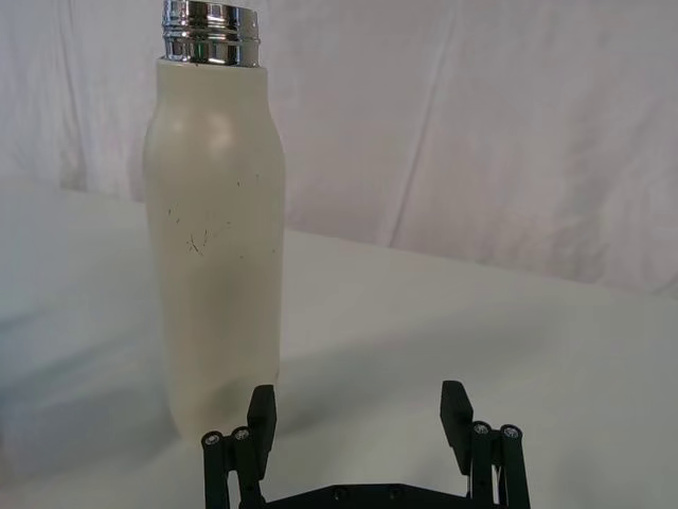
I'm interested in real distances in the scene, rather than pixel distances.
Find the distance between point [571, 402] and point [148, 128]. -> around 32.1 centimetres
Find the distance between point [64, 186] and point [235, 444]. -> around 72.2 centimetres
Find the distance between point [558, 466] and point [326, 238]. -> around 36.7 centimetres
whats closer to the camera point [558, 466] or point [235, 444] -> point [235, 444]
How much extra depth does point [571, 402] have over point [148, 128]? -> around 12.8 centimetres
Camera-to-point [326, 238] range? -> around 54.7 centimetres
